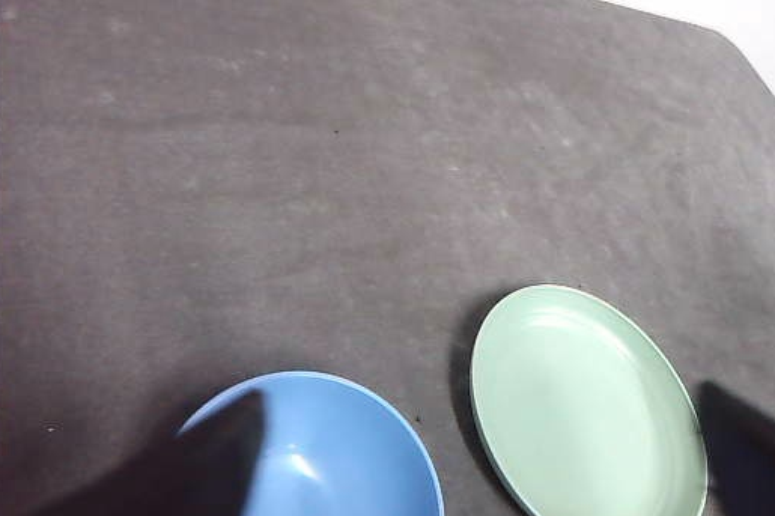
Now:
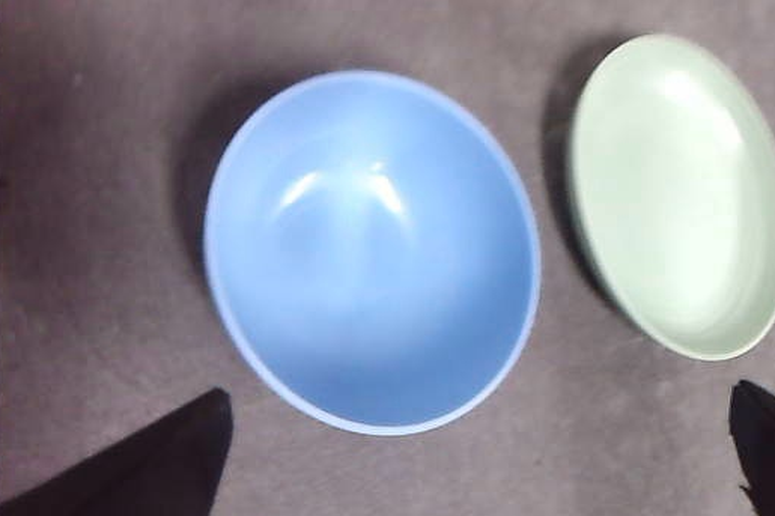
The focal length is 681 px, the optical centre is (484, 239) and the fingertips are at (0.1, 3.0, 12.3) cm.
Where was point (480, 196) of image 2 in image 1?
[388, 457]
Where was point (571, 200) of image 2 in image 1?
[483, 442]
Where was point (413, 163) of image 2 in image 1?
[327, 439]
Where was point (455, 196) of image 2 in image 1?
[366, 458]
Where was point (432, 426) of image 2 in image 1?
out of view
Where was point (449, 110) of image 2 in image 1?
[353, 391]
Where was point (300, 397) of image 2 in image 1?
out of view
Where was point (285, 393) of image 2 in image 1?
out of view
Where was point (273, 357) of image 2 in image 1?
out of view
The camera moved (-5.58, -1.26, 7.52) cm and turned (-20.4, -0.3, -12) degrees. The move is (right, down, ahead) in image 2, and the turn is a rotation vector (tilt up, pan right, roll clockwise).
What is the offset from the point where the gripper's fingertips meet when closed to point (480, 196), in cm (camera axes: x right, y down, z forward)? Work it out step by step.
Same point in image 1: (388, 457)
Lens distortion: small
Corrected for the turn = (388, 457) rotated by (20.4, 0.3, 12) degrees = (379, 186)
Shift in x = 379 - 480 = -101 px
Pixels from centre = 379 - 484 = -105 px
Depth = (focal length * move right - pixels from centre * move ahead) / shift = (681 * (-5.58) - (-105) * 7.52) / (-101) = (-3799.98 - (-789.6)) / (-101) = -3010.38 / (-101) = 29.8 cm
Right of the camera = (x - centre x) * depth / focal length = (480 - 484) * 29.8 / 681 = -0.2 cm
Down from the camera = (y - centre y) * depth / focal length = (196 - 239) * 29.8 / 681 = -1.9 cm
From the fingertips = (right, down, depth) - fingertips = (-0.2, -1.9, 29.8) - (0.1, 3.0, 12.3) = (-0.3, -4.9, 17.5) cm
Is that point where the fingertips would close? no
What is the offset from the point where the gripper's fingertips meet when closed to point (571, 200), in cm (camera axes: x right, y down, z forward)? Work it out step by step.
Same point in image 1: (483, 442)
Lens distortion: small
Corrected for the turn = (483, 442) rotated by (20.4, 0.3, 12) degrees = (471, 191)
Shift in x = 471 - 571 = -100 px
Pixels from centre = 471 - 484 = -13 px
Depth = (focal length * move right - pixels from centre * move ahead) / shift = (681 * (-5.58) - (-13) * 7.52) / (-100) = (-3799.98 - (-97.76)) / (-100) = -3702.22 / (-100) = 37.0 cm
Right of the camera = (x - centre x) * depth / focal length = (571 - 484) * 37.0 / 681 = 4.7 cm
Down from the camera = (y - centre y) * depth / focal length = (200 - 239) * 37.0 / 681 = -2.1 cm
From the fingertips = (right, down, depth) - fingertips = (4.7, -2.1, 37.0) - (0.1, 3.0, 12.3) = (4.6, -5.1, 24.7) cm
Is that point where the fingertips would close? no
